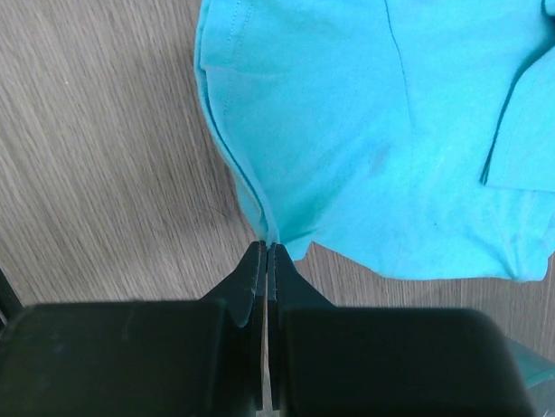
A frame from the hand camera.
> how far the turquoise cloth @ column 372, row 127 from pixel column 192, row 136
10.4 centimetres
> From where this photo was taken, how far away is pixel column 192, row 136?
18.6 centimetres
> Ranking pixel column 230, row 144 and pixel column 479, row 108 by distance from the camera, which comes out farther?
pixel column 479, row 108
> What's the range from the camera to the turquoise cloth @ column 372, row 127?
20.9 centimetres
> what is distance of pixel column 321, row 99 to the camera
19.5 centimetres
> Compute the depth of pixel column 153, row 12 in camera coordinates.
16.2 centimetres
> Estimate depth: pixel column 481, row 218.
25.6 centimetres
> Report the depth value at pixel column 57, row 70.
16.0 centimetres
